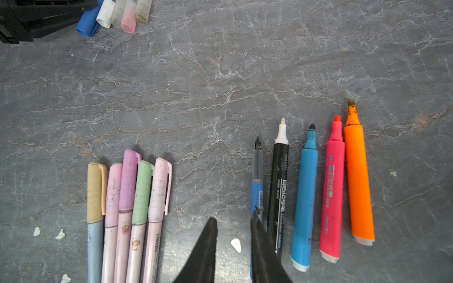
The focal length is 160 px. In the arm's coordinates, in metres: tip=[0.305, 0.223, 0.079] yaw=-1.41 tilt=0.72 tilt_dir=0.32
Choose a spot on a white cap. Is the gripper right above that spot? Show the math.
White cap: at (301, 267)
Going straight down, the gripper lands at: (240, 206)
Gap right in the image: about 0.050 m
Gap up in the image: about -0.043 m
Image right, in the arm's axes = (cos(yaw), sin(yaw)) = (cos(-1.41), sin(-1.41)) = (0.160, -0.987)
Image up, in the arm's axes = (-sin(yaw), cos(yaw)) = (0.987, 0.160)
Move = gap right * image right + gap up * image up = 0.050 * (0.160, -0.987) + (-0.043) * (0.987, 0.160) = (-0.034, -0.056) m
New position = tip + move = (0.305, 0.223) + (-0.034, -0.056) = (0.271, 0.167) m
Length of the move = sqrt((-0.034)^2 + (-0.056)^2) = 0.066 m
Lined up (within 0.02 m)? 0.066 >= 0.02, so no
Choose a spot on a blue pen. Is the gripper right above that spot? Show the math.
Blue pen: at (301, 252)
Going straight down, the gripper lands at: (240, 206)
Gap right in the image: about 0.052 m
Gap up in the image: about -0.032 m
Image right, in the arm's axes = (cos(yaw), sin(yaw)) = (cos(-1.41), sin(-1.41)) = (0.160, -0.987)
Image up, in the arm's axes = (-sin(yaw), cos(yaw)) = (0.987, 0.160)
Move = gap right * image right + gap up * image up = 0.052 * (0.160, -0.987) + (-0.032) * (0.987, 0.160) = (-0.023, -0.056) m
New position = tip + move = (0.305, 0.223) + (-0.023, -0.056) = (0.282, 0.167) m
Length of the move = sqrt((-0.023)^2 + (-0.056)^2) = 0.061 m
Lined up (within 0.02 m)? 0.061 >= 0.02, so no
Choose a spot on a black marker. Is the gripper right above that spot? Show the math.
Black marker: at (277, 191)
Going straight down, the gripper lands at: (240, 206)
Gap right in the image: about 0.035 m
Gap up in the image: about 0.015 m
Image right, in the arm's axes = (cos(yaw), sin(yaw)) = (cos(-1.41), sin(-1.41)) = (0.160, -0.987)
Image up, in the arm's axes = (-sin(yaw), cos(yaw)) = (0.987, 0.160)
Move = gap right * image right + gap up * image up = 0.035 * (0.160, -0.987) + 0.015 * (0.987, 0.160) = (0.020, -0.032) m
New position = tip + move = (0.305, 0.223) + (0.020, -0.032) = (0.325, 0.191) m
Length of the move = sqrt(0.020^2 + (-0.032)^2) = 0.038 m
Lined up (within 0.02 m)? 0.038 >= 0.02, so no
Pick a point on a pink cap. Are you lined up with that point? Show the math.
Pink cap: at (132, 158)
Going straight down, the gripper lands at: (240, 206)
Gap right in the image: about -0.112 m
Gap up in the image: about 0.046 m
Image right, in the arm's axes = (cos(yaw), sin(yaw)) = (cos(-1.41), sin(-1.41)) = (0.160, -0.987)
Image up, in the arm's axes = (-sin(yaw), cos(yaw)) = (0.987, 0.160)
Move = gap right * image right + gap up * image up = -0.112 * (0.160, -0.987) + 0.046 * (0.987, 0.160) = (0.027, 0.118) m
New position = tip + move = (0.305, 0.223) + (0.027, 0.118) = (0.332, 0.341) m
Length of the move = sqrt(0.027^2 + 0.118^2) = 0.121 m
Lined up (within 0.02 m)? 0.121 >= 0.02, so no
